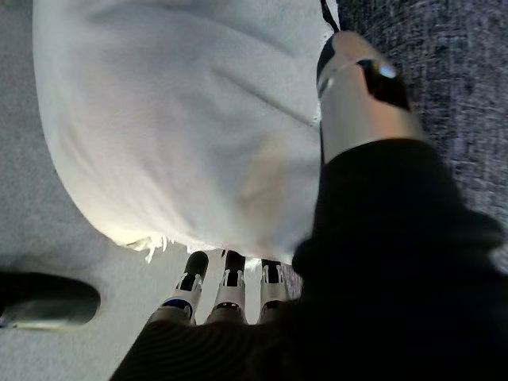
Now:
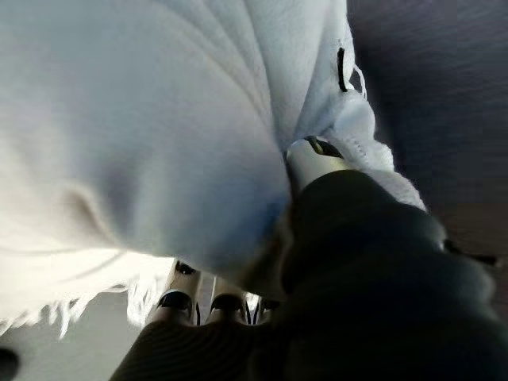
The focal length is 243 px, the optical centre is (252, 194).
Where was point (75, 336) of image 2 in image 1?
[151, 275]
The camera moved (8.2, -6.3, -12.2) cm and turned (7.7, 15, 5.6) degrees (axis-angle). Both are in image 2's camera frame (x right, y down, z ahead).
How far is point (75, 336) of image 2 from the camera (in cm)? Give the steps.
Same point in image 1: (151, 275)
Lens distortion: small
Without the rotation = (151, 275) rotated by (-7.7, -15, -5.6) degrees = (68, 346)
Shift in y = 346 - 336 = 10 px
Pixels from centre = 346 - 194 = 152 px
Depth = (focal length * move down - pixels from centre * move ahead) / shift = (243 * (-6.3) - 152 * (-12.2)) / 10 = (-1530.9 - (-1854.4)) / 10 = 323.5 / 10 = 32.4 cm
